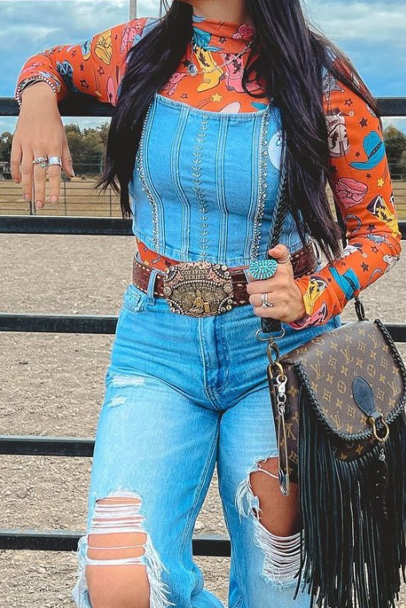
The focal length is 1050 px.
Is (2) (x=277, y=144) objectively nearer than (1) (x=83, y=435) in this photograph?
Yes

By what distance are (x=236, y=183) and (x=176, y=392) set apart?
0.44 metres

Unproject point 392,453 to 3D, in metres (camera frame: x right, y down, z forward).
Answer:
(0.39, 0.31, 2.12)

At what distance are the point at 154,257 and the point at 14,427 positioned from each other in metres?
4.13

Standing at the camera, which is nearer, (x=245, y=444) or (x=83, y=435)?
(x=245, y=444)

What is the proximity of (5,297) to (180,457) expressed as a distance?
9870 mm

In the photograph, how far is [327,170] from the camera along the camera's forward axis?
211 centimetres

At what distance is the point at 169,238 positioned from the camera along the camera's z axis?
2143 mm

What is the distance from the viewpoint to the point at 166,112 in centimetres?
212

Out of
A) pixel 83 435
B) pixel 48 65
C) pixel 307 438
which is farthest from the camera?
pixel 83 435

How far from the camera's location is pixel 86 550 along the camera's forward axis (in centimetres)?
205

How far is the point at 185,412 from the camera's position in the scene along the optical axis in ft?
6.93

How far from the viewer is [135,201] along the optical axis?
2.24 metres

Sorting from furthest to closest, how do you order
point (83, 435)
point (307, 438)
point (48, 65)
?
point (83, 435) → point (48, 65) → point (307, 438)

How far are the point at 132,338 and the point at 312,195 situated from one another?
47cm

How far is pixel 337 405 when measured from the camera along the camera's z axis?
78.5 inches

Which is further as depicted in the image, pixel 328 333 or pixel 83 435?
pixel 83 435

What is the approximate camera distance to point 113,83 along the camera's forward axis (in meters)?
2.33

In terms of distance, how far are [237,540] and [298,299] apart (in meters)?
0.57

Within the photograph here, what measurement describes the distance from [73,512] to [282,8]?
3.11 m

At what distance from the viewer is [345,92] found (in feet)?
7.02

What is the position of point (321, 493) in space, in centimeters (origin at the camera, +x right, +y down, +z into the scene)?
(23, 36, 198)

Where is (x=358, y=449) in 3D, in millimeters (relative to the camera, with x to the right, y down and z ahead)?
(302, 283, 2018)
